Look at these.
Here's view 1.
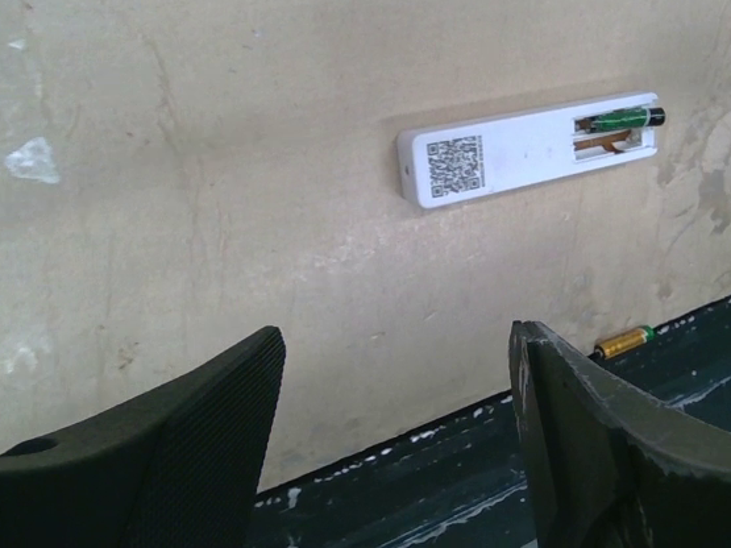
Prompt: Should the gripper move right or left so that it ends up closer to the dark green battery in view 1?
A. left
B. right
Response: B

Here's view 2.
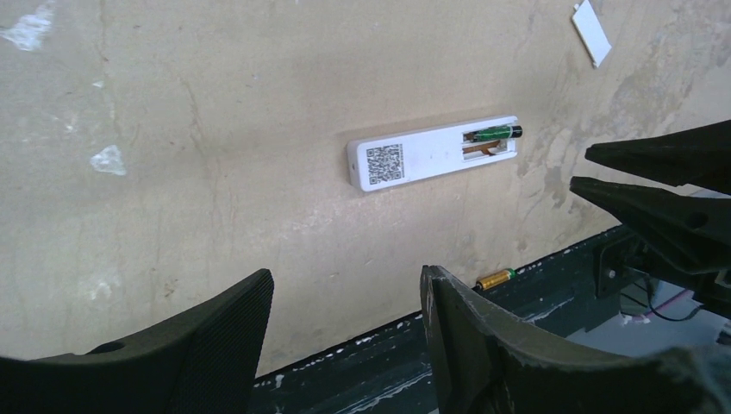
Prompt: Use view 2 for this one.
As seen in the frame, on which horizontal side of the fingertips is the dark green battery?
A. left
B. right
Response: B

